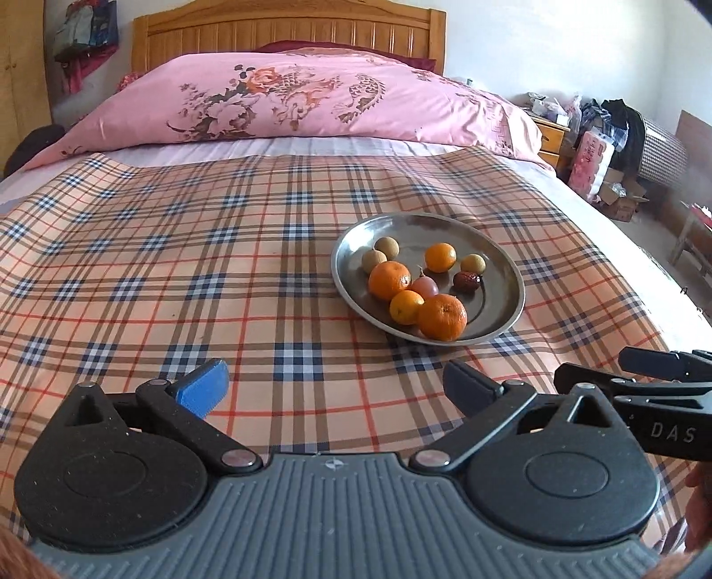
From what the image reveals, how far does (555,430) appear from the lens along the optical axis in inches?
2.38

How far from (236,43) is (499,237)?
1.936 metres

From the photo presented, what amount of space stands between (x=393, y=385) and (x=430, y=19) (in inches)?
85.01

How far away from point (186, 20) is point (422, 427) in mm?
2258

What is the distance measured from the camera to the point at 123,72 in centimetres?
150.7

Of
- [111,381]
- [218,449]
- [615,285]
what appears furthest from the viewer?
[615,285]

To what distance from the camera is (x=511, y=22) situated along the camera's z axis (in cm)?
149.4

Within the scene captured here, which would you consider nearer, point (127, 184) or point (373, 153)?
point (127, 184)

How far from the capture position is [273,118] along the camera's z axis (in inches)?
29.88

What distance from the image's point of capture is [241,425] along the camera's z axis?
0.212m

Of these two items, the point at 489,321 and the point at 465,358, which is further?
the point at 489,321

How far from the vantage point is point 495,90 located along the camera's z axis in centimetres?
181.1

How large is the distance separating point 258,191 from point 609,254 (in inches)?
25.92

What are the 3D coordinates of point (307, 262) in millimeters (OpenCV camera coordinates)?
(-35, -22, 372)

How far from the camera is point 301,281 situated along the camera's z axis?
0.348 metres

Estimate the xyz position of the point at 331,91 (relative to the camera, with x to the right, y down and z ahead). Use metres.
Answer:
(-0.020, -0.512, 0.790)

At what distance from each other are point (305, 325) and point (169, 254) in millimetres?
212

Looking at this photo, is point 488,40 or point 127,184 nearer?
point 127,184

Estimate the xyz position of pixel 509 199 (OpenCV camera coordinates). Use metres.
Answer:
(0.270, -0.130, 0.465)

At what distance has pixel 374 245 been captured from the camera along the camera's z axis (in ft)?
1.237

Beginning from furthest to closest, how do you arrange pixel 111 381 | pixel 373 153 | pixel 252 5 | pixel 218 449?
pixel 252 5 > pixel 373 153 > pixel 111 381 > pixel 218 449

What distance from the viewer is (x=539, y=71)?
170.2 centimetres

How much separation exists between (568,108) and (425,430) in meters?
2.648
